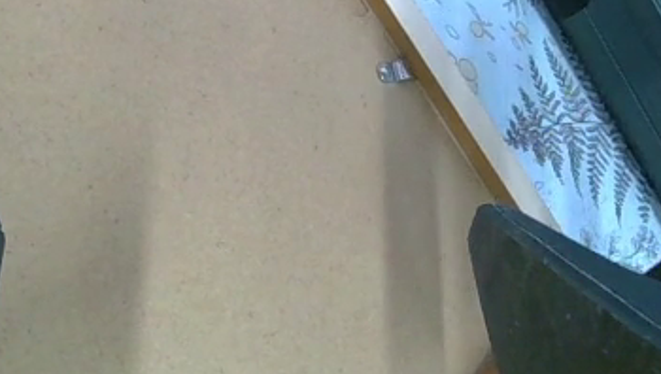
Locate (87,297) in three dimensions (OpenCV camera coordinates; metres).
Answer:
(-0.068, 0.031, 0.225)

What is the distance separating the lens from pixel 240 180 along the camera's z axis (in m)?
0.267

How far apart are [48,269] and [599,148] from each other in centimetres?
28.5

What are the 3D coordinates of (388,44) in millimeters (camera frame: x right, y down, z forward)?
(22, -58, 327)

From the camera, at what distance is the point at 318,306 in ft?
0.904

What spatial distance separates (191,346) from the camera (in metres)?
0.243

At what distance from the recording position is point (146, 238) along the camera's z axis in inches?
9.46

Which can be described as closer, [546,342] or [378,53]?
[546,342]

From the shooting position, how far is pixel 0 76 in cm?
22.1

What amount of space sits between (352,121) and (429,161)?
4.1cm

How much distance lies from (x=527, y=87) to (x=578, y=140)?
3.9 cm

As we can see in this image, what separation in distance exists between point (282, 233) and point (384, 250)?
0.046 m

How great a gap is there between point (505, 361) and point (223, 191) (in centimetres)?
14.0

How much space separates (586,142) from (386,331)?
0.547 feet

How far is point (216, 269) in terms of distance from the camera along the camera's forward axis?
25.3 cm

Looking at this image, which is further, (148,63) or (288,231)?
(288,231)

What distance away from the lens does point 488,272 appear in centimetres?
14.6

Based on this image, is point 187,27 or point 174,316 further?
point 187,27

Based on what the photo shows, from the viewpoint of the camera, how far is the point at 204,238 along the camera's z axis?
253mm

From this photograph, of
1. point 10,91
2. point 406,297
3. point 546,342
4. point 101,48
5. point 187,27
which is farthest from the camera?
point 406,297

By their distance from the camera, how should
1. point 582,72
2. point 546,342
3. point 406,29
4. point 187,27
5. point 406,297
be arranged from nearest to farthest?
point 546,342 < point 187,27 < point 406,297 < point 406,29 < point 582,72

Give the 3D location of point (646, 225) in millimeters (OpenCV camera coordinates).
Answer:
(154, 18, 418)

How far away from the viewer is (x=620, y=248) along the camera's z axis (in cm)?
39.9
